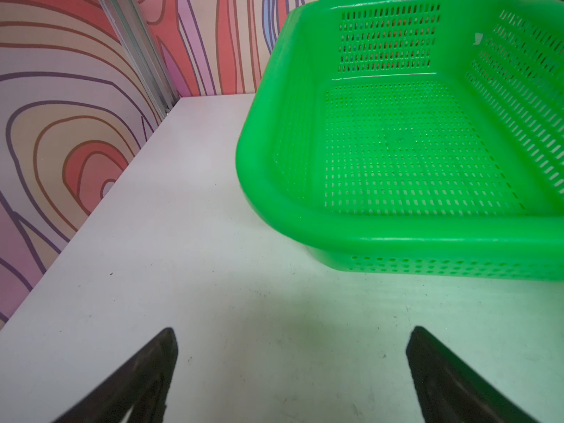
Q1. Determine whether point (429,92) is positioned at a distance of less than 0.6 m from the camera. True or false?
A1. True.

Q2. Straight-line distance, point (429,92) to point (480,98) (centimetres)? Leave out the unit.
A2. 6.4

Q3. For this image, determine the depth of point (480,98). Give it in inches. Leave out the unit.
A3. 10.7

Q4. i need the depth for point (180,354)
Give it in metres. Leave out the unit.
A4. 0.166

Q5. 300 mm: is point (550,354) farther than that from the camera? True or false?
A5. False.

